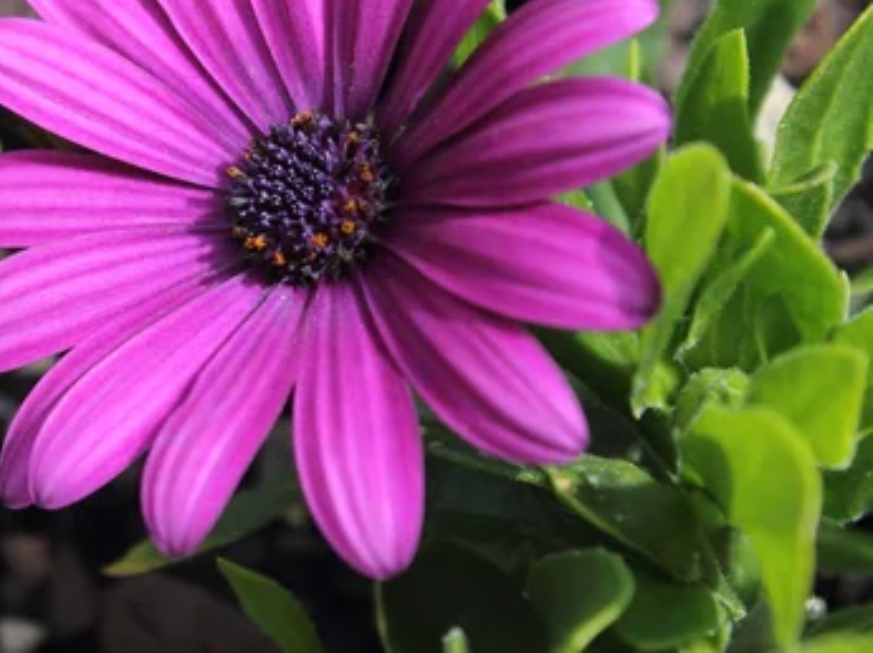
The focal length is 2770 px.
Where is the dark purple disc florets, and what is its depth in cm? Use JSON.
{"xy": [307, 198], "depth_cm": 23.2}
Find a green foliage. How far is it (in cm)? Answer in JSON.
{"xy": [767, 1], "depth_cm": 24.0}
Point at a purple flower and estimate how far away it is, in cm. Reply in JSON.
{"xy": [294, 186], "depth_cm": 23.7}
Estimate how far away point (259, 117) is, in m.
0.241
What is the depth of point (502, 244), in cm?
20.5
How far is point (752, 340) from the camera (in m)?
0.229
